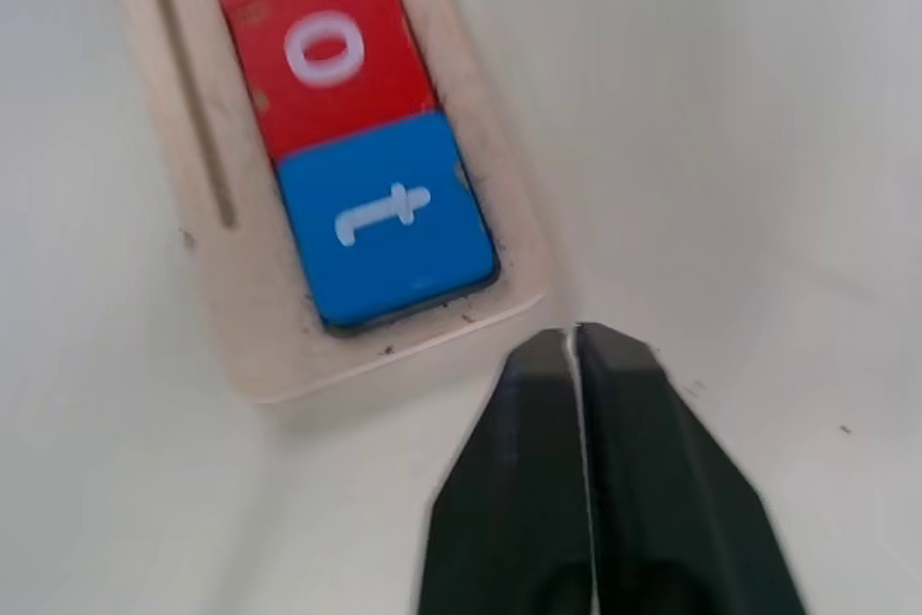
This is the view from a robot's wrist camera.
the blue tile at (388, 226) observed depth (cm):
12
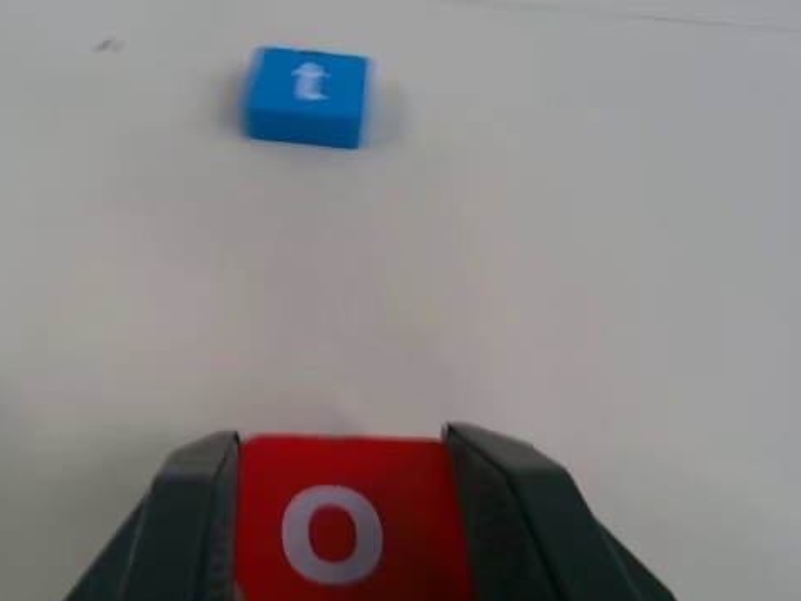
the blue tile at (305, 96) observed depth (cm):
18
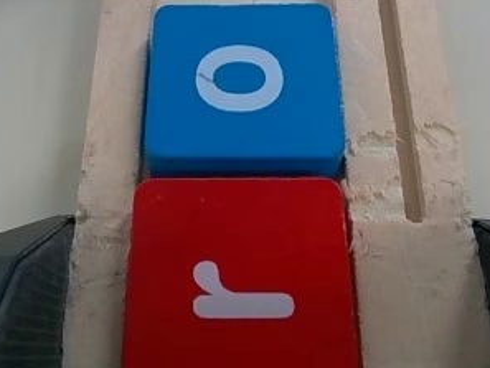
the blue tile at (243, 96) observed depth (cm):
11
